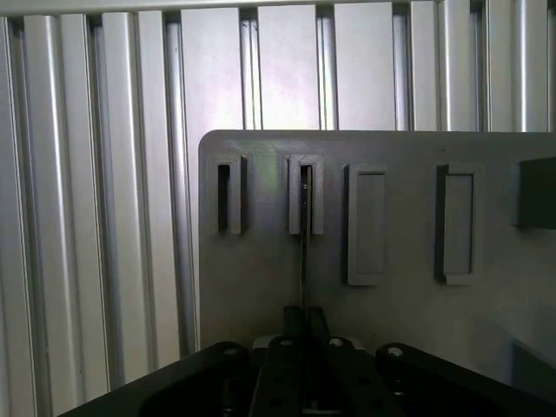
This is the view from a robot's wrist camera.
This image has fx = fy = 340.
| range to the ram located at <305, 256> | 0.169 metres |
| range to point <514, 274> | 0.174 metres |
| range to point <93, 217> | 0.178 metres |
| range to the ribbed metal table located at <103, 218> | 0.180 metres |
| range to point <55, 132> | 0.177 metres |
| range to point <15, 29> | 0.178 metres |
